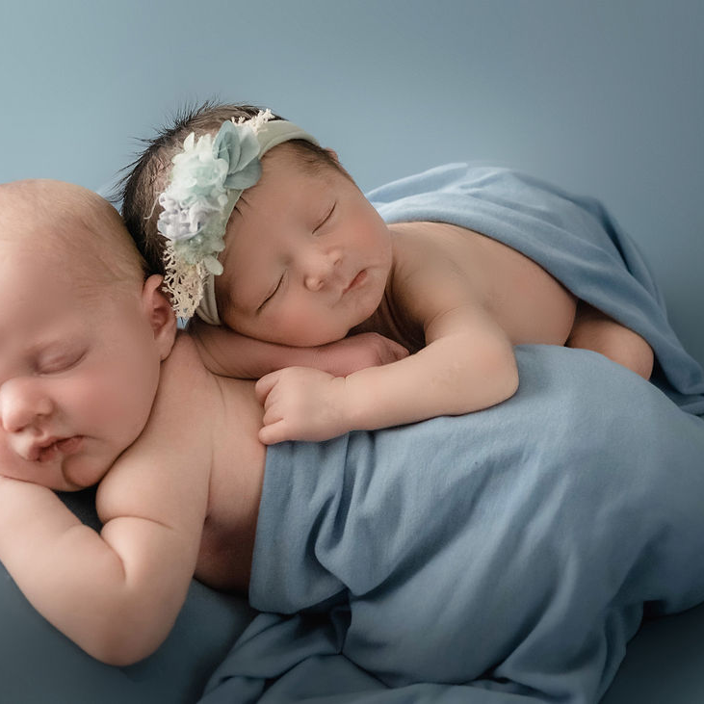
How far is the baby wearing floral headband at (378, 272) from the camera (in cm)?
62.3
